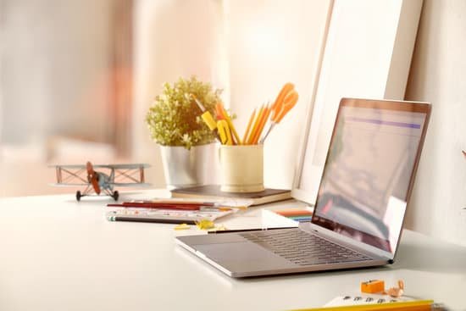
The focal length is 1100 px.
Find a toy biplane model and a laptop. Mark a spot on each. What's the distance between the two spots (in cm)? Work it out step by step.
Toy biplane model: at (100, 178), depth ≈ 200.7 cm
Laptop: at (339, 200), depth ≈ 163.3 cm
Gap in the image plane ≈ 40.2 cm
Depth gap = 200.7 - 163.3 = 37.4 cm
Straight-line distance = √(gap in the image plane² + depth gap²) = √(40.2² + 37.4²) = 54.9 cm
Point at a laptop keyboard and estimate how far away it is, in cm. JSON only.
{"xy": [303, 247], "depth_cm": 156.1}
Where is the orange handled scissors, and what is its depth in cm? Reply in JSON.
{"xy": [281, 107], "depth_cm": 201.6}
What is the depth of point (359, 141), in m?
1.620
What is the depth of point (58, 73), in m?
2.523
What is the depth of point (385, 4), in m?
1.780
